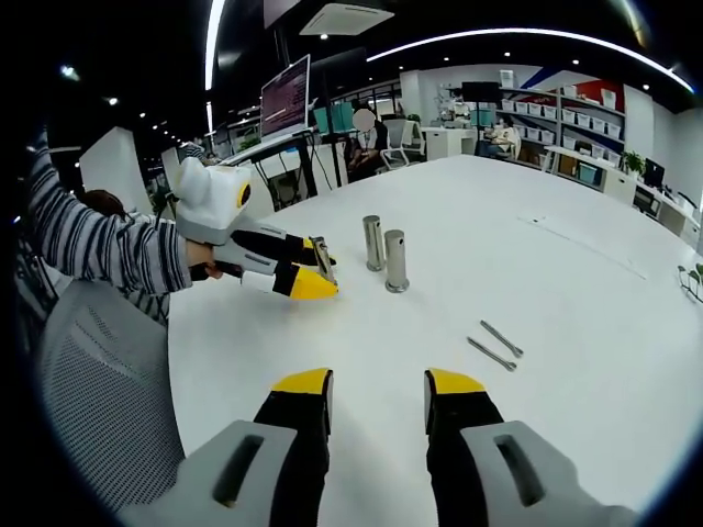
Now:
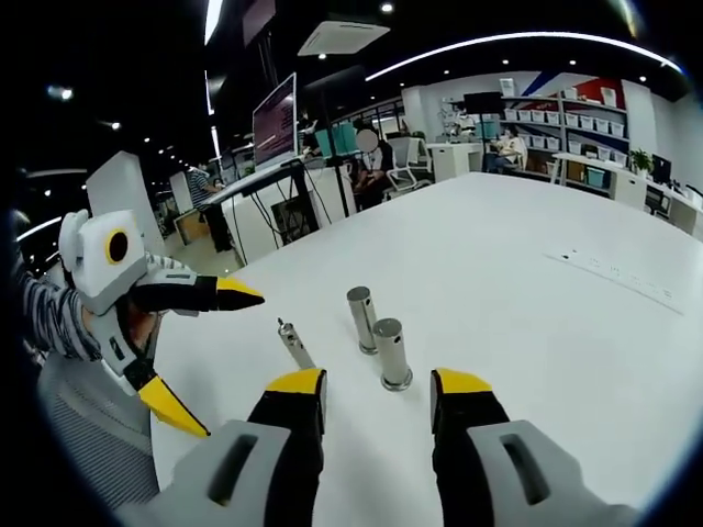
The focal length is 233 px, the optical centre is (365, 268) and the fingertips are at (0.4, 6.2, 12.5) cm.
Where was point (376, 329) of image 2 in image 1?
[383, 244]
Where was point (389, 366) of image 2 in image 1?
[393, 267]
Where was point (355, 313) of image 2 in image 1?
[367, 236]
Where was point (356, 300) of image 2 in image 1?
[369, 222]
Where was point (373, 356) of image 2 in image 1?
[378, 272]
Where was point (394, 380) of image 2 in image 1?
[397, 283]
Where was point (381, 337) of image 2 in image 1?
[390, 240]
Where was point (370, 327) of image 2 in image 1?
[378, 249]
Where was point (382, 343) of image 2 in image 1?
[388, 249]
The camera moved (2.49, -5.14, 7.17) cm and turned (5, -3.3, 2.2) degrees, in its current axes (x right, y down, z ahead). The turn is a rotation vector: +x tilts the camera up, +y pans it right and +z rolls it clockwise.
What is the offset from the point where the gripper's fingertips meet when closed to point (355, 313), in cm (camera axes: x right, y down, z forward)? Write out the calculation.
In image 1: (367, 236)
Lens distortion: small
Corrected for the turn = (367, 236) rotated by (-5, 3.3, -2.2) degrees = (380, 256)
Disparity in y = 256 − 313 = -57 px
Pixels from centre = 256 − 268 = -12 px
Depth = (focal length × move down − pixels from centre × move ahead) ÷ disparity = (233 × (-5.14) − (-12) × 7.17) ÷ (-57) = (-1197.62 − (-86.04)) ÷ (-57) = -1111.58 ÷ (-57) = 19.5 cm
Right of the camera = (x − centre x) × depth ÷ focal length = (355 − 365) × 19.5 ÷ 233 = -0.8 cm
Down from the camera = (y − centre y) × depth ÷ focal length = (313 − 268) × 19.5 ÷ 233 = 3.8 cm
Offset = (right, down, depth) − fingertips = (-0.8, 3.8, 19.5) − (0.4, 6.2, 12.5) = (-1.2, -2.4, 7.0) cm
Is that point where the fingertips would close? no
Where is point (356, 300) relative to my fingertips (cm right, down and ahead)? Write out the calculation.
In image 1: (369, 222)
Lens distortion: small
Corrected for the turn = (369, 222) rotated by (-5, 3.3, -2.2) degrees = (381, 242)
Disparity in y = 242 − 300 = -58 px
Pixels from centre = 242 − 268 = -26 px
Depth = (focal length × move down − pixels from centre × move ahead) ÷ disparity = (233 × (-5.14) − (-26) × 7.17) ÷ (-58) = (-1197.62 − (-186.42)) ÷ (-58) = -1011.2 ÷ (-58) = 17.4 cm
Right of the camera = (x − centre x) × depth ÷ focal length = (356 − 365) × 17.4 ÷ 233 = -0.7 cm
Down from the camera = (y − centre y) × depth ÷ focal length = (300 − 268) × 17.4 ÷ 233 = 2.4 cm
Offset = (right, down, depth) − fingertips = (-0.7, 2.4, 17.4) − (0.4, 6.2, 12.5) = (-1.1, -3.8, 4.9) cm
Is that point where the fingertips would close? no
